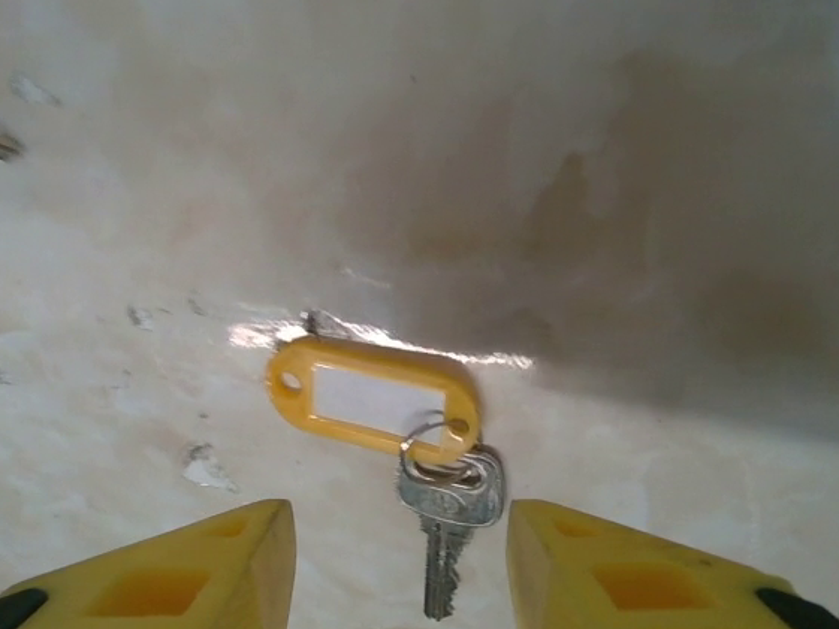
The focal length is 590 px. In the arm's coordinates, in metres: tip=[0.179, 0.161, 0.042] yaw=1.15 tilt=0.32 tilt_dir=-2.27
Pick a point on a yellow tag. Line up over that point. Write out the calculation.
Yellow tag: pixel (368, 396)
Going straight down, the gripper lands at: (448, 421)
Offset right in the picture ≈ -0.018 m
Offset up in the picture ≈ 0.002 m
Picture right, in the arm's axes = (cos(yaw), sin(yaw)) = (cos(1.15), sin(1.15)) = (0.408, 0.913)
Picture up, in the arm's axes = (-sin(yaw), cos(yaw)) = (-0.913, 0.408)
Move = offset right × picture right + offset up × picture up = -0.018 × (0.408, 0.913) + 0.002 × (-0.913, 0.408) = (-0.009, -0.016) m
Target = tip + move = (0.179, 0.161) + (-0.009, -0.016) = (0.170, 0.145) m
Length of the move = √((-0.009)² + (-0.016)²) = 0.018 m
Lined up to begin with (within 0.02 m)? 0.018 < 0.02, so yes
